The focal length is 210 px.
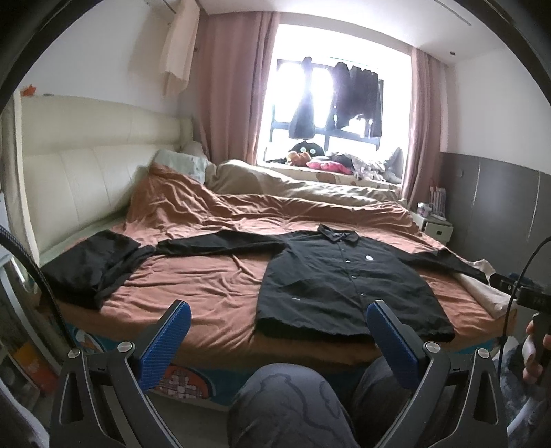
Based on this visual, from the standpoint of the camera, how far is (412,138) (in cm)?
158.4

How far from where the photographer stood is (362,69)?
5.602 feet

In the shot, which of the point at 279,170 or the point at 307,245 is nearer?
the point at 307,245

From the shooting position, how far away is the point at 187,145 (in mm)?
1534

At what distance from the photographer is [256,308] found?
39.6 cm

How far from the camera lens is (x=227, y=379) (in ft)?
1.160

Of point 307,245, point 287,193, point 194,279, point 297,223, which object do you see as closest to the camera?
point 194,279

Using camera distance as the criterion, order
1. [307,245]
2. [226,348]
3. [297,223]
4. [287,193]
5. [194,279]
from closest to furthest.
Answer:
[226,348] < [194,279] < [307,245] < [297,223] < [287,193]

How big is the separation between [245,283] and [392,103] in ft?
9.197

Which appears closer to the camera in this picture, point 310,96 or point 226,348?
point 226,348

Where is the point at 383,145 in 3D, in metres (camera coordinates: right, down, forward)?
(1.428, -1.243, 2.380)

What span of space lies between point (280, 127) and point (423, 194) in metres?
1.901

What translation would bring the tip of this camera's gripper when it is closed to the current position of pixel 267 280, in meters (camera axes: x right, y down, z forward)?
(-0.023, 0.067, 0.372)

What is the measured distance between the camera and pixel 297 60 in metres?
2.008

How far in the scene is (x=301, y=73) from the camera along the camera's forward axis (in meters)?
1.821

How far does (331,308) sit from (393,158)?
7.695ft

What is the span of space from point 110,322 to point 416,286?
0.749m

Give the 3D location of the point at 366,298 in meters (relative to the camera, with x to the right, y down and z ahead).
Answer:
(0.204, 0.136, 0.437)

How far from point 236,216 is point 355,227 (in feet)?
1.961

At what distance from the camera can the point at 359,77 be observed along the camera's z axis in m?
1.728

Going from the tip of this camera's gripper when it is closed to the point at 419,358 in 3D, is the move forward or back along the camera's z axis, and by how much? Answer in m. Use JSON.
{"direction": "back", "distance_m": 0.074}

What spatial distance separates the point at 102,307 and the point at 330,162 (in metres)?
2.101

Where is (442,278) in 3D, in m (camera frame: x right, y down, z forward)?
(0.566, 0.137, 0.549)

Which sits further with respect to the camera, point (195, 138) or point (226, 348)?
point (195, 138)

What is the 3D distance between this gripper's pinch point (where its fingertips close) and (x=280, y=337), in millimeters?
265

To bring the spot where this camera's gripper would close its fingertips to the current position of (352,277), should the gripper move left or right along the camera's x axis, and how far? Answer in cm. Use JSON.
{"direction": "right", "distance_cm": 20.4}

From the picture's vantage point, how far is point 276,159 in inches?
88.78
